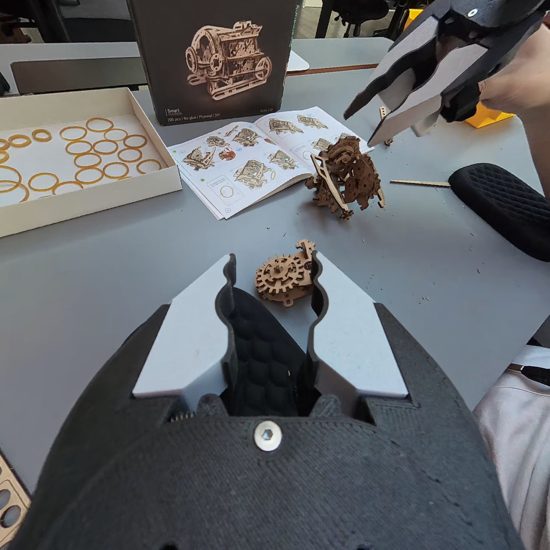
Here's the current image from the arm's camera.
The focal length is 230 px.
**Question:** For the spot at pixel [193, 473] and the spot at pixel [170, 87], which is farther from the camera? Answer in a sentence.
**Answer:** In terms of distance to the camera, between the spot at pixel [193, 473] and the spot at pixel [170, 87] the larger belongs to the spot at pixel [170, 87].

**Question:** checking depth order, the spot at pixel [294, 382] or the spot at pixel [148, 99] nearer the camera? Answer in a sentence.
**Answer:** Between the spot at pixel [148, 99] and the spot at pixel [294, 382], the nearer to the camera turns out to be the spot at pixel [294, 382].

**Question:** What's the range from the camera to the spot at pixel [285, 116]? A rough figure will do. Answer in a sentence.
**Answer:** Measured from the camera, the spot at pixel [285, 116] is 0.38 m away.

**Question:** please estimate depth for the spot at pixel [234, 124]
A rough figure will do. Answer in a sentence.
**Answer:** Seen from the camera, the spot at pixel [234, 124] lies at a depth of 0.34 m.

